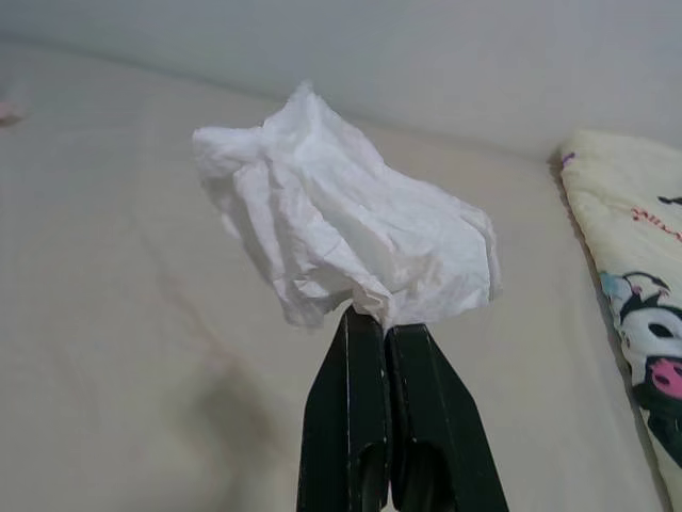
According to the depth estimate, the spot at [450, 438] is 6.7 cm from the camera.
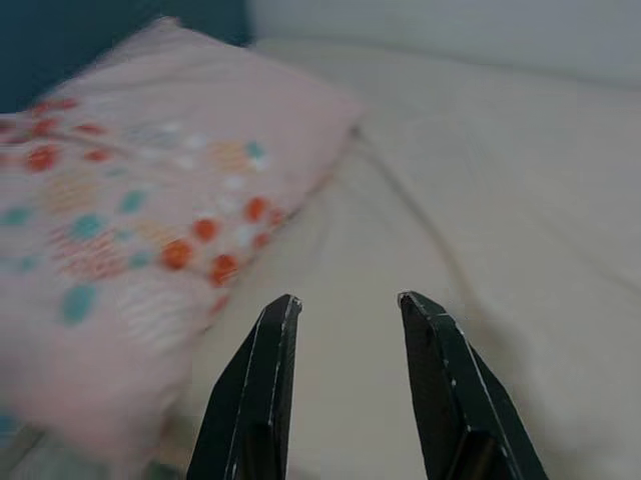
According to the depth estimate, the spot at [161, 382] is 37.4 cm from the camera.
